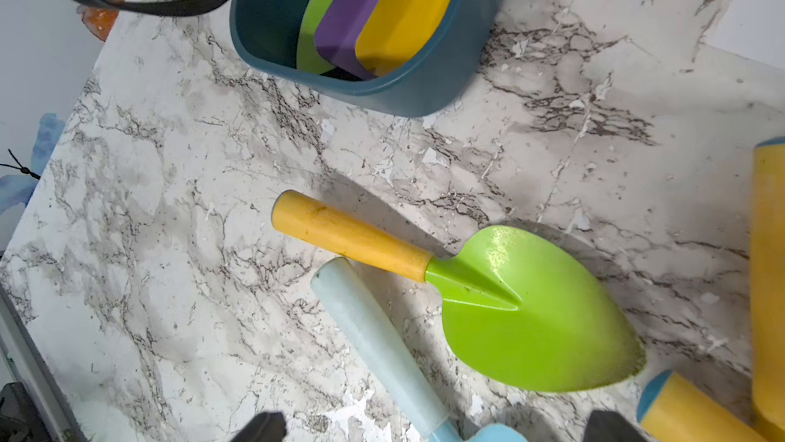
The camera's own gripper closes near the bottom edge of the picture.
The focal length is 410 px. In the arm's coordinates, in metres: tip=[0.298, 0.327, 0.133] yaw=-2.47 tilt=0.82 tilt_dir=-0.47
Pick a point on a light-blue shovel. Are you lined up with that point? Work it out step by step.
Light-blue shovel: pixel (381, 343)
Going straight down, the gripper lands at: (526, 381)
Gap right in the picture ≈ -0.072 m
Gap up in the picture ≈ 0.015 m
Picture right, in the arm's axes = (cos(yaw), sin(yaw)) = (cos(-2.47), sin(-2.47)) = (-0.783, -0.622)
Picture up, in the arm's axes = (-sin(yaw), cos(yaw)) = (0.622, -0.783)
Move = gap right * picture right + gap up * picture up = -0.072 * (-0.783, -0.622) + 0.015 * (0.622, -0.783) = (0.066, 0.033) m
New position = tip + move = (0.298, 0.327) + (0.066, 0.033) = (0.364, 0.360) m
Length of the move = sqrt(0.066^2 + 0.033^2) = 0.074 m
Lined up (within 0.02 m)? 0.074 >= 0.02, so no
